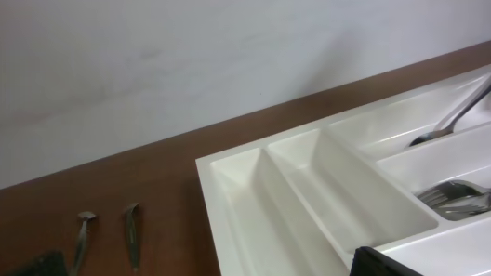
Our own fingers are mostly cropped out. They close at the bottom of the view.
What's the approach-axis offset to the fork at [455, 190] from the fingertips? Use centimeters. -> 18.2
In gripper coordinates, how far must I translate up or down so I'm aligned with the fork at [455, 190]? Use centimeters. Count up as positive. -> -8.6
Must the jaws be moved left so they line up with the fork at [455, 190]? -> nope
